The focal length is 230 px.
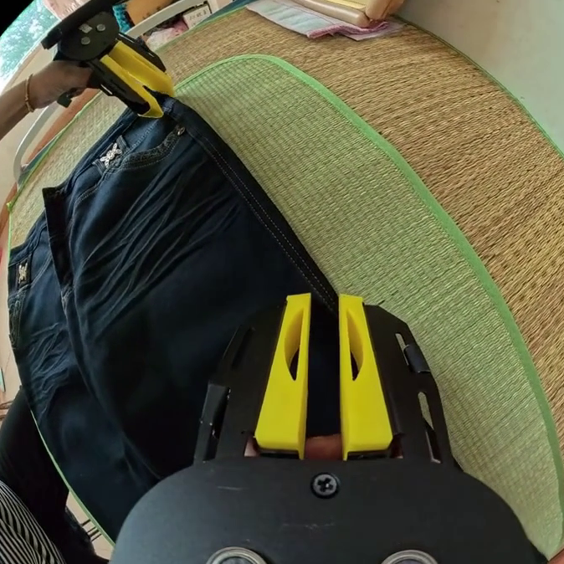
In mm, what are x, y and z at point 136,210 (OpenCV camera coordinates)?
(-165, -81, 238)

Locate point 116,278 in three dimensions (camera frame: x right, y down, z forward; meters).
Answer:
(-0.183, -0.008, 0.230)

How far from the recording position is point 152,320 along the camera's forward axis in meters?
0.213

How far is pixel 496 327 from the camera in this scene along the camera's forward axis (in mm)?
147

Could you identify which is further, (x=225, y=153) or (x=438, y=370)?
(x=225, y=153)

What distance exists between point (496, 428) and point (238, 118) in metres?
0.427

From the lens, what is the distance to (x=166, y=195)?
0.758ft

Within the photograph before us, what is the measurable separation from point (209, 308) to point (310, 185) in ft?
0.463

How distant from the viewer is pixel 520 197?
15.6 cm

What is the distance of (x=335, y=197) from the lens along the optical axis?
200 millimetres

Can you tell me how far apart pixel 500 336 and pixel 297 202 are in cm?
22.3

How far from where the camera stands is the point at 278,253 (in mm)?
194

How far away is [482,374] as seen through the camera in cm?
14.4

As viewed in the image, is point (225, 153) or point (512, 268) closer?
point (512, 268)

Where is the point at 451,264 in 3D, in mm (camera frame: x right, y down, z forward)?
(143, -18, 167)

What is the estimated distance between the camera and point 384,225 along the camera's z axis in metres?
0.186

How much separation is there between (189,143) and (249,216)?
0.129m

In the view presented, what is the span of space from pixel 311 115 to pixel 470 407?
1.083ft

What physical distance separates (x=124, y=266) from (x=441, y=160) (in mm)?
345

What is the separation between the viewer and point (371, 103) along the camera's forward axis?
0.211m

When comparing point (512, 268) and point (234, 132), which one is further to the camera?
point (234, 132)
